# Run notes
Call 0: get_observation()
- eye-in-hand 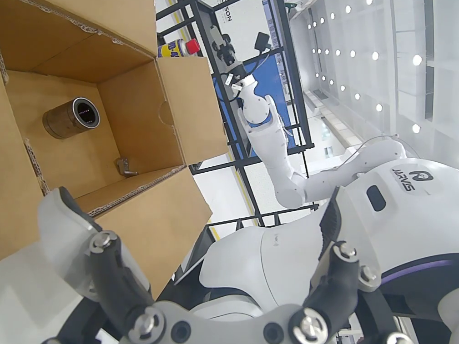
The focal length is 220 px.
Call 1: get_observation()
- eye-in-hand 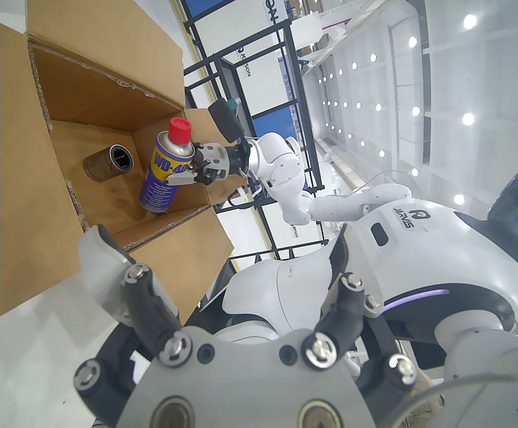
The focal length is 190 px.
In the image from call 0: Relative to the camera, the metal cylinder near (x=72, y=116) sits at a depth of 32.2 cm.
